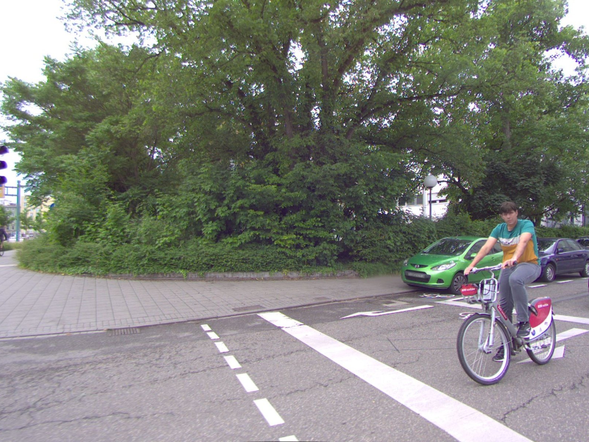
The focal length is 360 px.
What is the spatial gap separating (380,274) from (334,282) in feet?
8.17

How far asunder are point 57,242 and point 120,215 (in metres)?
2.48

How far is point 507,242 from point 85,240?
493 inches

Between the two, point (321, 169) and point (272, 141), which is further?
point (272, 141)

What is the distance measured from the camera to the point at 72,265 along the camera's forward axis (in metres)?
12.0

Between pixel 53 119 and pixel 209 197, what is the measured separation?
1334 cm

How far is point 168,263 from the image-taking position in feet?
37.6

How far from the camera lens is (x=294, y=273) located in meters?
11.5

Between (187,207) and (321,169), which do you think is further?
(187,207)

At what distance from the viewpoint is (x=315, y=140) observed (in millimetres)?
13216

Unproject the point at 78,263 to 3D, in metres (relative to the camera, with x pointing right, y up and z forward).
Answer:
(-7.26, -1.37, 12.05)

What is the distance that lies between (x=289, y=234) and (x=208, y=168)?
344 cm

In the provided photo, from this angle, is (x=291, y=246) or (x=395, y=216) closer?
(x=291, y=246)

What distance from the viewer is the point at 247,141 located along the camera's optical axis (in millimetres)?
14963

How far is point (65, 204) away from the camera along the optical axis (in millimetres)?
13307

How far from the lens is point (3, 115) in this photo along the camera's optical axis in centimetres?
2040

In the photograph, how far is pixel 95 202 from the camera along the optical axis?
555 inches

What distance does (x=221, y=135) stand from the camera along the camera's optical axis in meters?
14.8

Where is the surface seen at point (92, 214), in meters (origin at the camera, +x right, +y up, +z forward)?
(-7.45, 0.21, 13.26)

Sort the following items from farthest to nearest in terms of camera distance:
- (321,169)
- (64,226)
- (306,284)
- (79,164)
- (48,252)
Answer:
(79,164) → (64,226) → (48,252) → (321,169) → (306,284)

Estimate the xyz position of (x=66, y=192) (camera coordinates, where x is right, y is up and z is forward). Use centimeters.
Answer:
(-869, 103, 1371)

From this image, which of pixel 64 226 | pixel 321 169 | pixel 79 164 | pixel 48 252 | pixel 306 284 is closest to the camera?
pixel 306 284

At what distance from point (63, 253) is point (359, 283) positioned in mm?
10029
